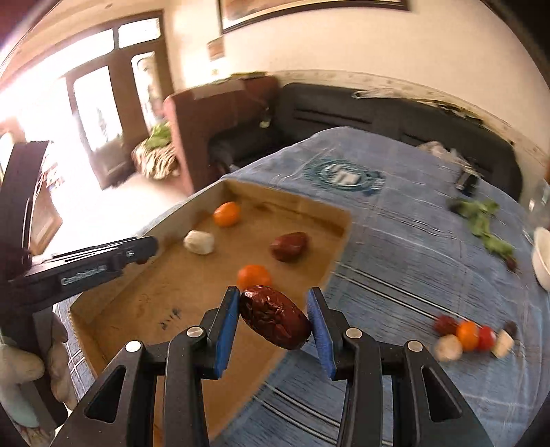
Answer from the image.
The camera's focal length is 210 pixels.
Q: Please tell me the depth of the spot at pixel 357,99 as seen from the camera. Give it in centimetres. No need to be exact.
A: Depth: 105 cm.
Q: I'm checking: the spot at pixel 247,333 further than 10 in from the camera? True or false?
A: False.
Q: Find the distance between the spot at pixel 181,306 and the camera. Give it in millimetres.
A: Looks like 197 mm.
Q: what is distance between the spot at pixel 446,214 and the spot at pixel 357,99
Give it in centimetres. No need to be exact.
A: Estimated: 116 cm.
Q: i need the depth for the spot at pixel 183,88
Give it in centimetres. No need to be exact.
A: The spot at pixel 183,88 sits about 241 cm away.
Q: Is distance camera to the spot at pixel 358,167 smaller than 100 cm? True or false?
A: True.
